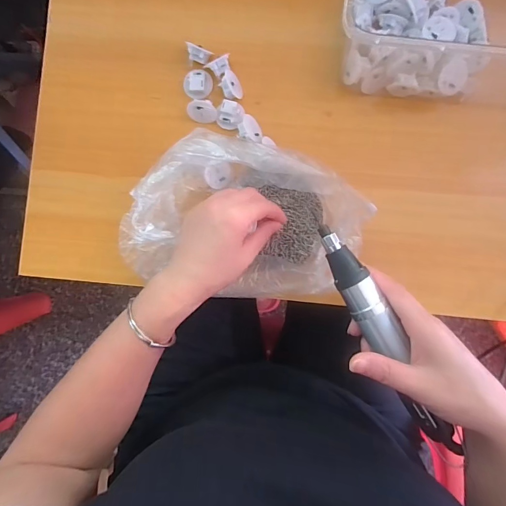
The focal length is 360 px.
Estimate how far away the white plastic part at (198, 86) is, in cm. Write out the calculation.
Edges: (198, 69), (198, 99)
Real span ≈ 3.4 cm
Span in the image = 99 − 69 = 30 px
Distance from the camera = focal length × real span / span in the image = 360 × 3.4 / 30 = 40.8 cm
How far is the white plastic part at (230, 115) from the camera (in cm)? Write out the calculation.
Edges: (229, 100), (229, 130)
Real span ≈ 3.4 cm
Span in the image = 130 − 100 = 30 px
Distance from the camera = focal length × real span / span in the image = 360 × 3.4 / 30 = 40.8 cm
